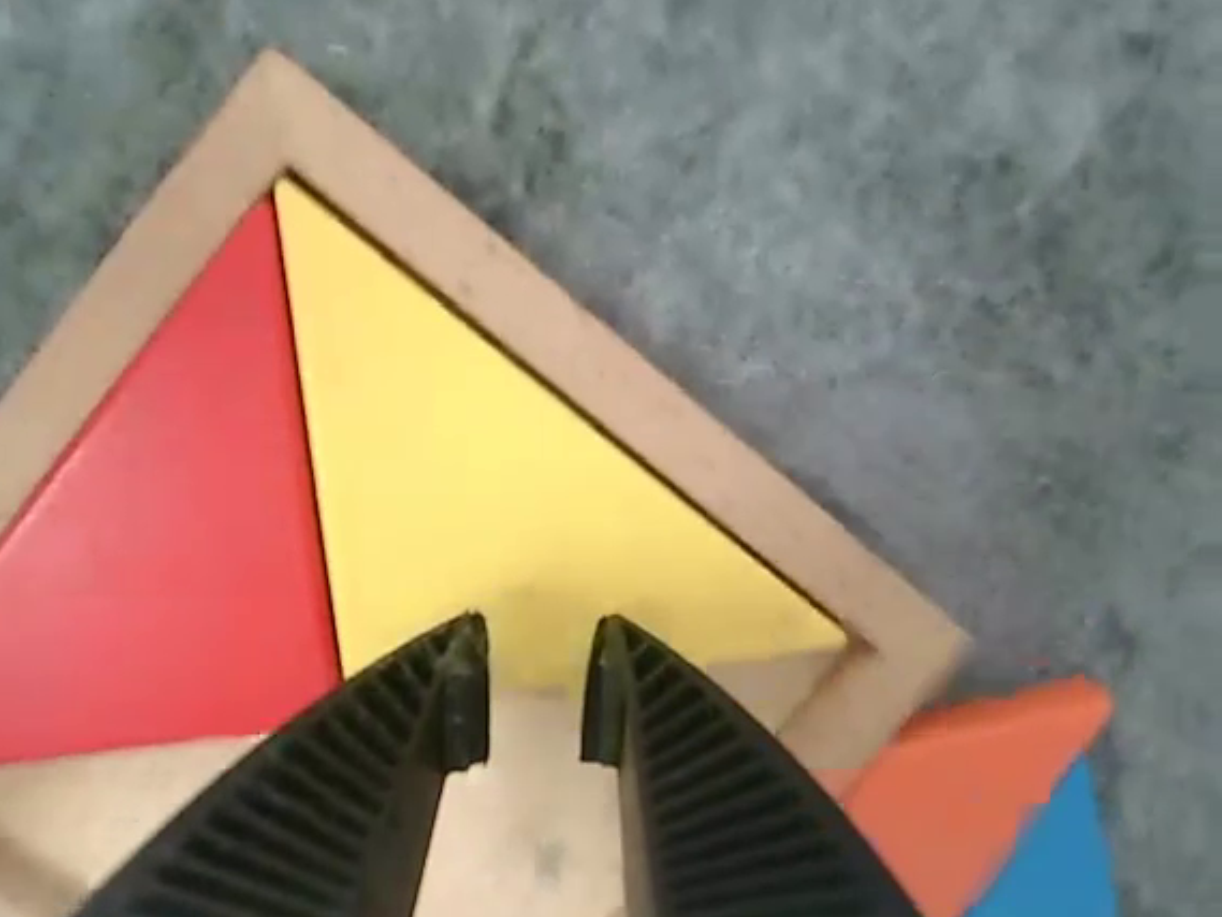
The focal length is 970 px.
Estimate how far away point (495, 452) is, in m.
0.125
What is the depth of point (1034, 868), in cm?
14.2
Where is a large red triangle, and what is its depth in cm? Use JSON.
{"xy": [125, 516], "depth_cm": 12.3}
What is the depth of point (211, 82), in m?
0.126
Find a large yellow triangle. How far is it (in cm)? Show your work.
Position in the image: (471, 475)
Opposite edges: (351, 671), (568, 407)
Size in the image = √((568 - 351)² + (671 - 407)²) = 342 px
True size ≈ 4.5 cm
Depth = focal length × true size / size in the image = 970 × 4.5 / 342 = 12.8 cm
